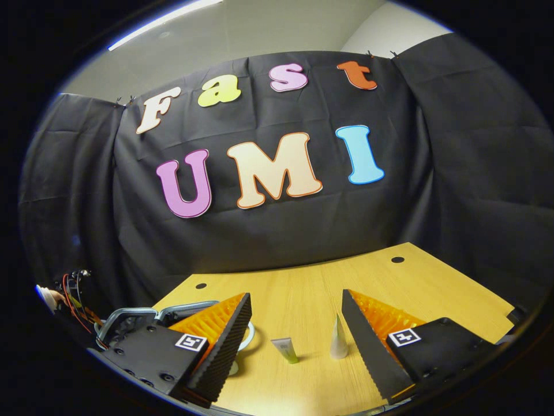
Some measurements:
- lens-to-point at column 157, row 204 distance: 78.2 centimeters
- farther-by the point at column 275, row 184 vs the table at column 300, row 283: 11.0 centimeters
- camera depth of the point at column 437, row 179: 67.3 centimeters
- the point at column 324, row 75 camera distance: 72.1 centimeters
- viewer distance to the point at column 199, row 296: 63.1 centimeters
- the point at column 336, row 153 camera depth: 74.2 centimeters
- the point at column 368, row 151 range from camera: 72.3 centimeters
